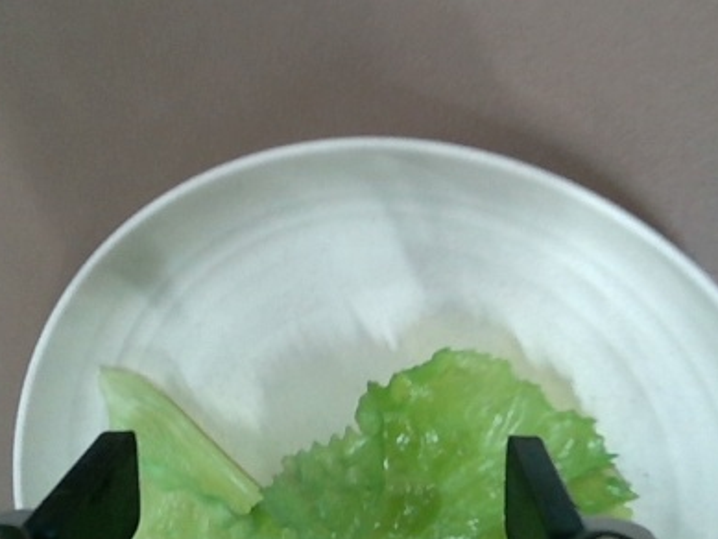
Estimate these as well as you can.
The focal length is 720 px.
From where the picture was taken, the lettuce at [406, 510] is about 203 mm away.
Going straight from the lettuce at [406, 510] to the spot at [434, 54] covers 126 mm.
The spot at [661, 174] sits 188 mm from the camera.
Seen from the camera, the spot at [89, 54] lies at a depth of 218 mm.
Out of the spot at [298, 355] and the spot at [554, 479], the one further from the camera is the spot at [298, 355].
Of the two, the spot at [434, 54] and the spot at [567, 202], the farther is the spot at [434, 54].
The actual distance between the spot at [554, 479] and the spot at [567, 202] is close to 63 mm.
